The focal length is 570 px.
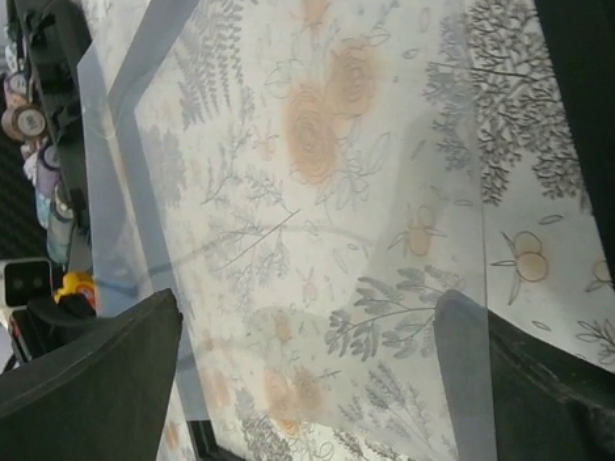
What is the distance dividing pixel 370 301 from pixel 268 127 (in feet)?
0.341

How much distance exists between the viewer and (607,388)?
8.0 cm

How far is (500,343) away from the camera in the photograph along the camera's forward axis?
100 millimetres

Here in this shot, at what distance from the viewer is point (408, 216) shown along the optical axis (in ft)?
0.677

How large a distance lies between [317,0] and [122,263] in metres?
0.404

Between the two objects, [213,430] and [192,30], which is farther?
[213,430]

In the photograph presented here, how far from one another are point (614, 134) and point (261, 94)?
190 mm

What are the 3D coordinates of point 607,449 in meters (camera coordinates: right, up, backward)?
(0.033, -0.024, -0.061)

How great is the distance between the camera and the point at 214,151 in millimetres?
353

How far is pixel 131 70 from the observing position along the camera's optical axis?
44.2 cm

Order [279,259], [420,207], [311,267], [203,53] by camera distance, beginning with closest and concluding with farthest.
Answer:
[420,207]
[311,267]
[279,259]
[203,53]

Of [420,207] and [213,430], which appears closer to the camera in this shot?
[420,207]

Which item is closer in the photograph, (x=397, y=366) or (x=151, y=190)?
(x=397, y=366)

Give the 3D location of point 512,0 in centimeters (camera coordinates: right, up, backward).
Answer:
(5.5, 6.2, -15.1)

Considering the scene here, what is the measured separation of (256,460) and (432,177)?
289 mm

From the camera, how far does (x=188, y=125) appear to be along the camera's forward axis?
1.257ft

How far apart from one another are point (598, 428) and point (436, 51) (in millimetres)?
139

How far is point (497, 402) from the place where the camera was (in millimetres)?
97

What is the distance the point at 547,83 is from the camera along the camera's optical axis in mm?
147

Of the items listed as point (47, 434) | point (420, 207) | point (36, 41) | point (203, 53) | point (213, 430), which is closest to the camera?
point (47, 434)

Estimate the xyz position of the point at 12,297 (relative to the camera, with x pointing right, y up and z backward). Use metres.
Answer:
(-0.261, -0.060, -0.499)

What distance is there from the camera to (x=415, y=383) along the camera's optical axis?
0.223 meters
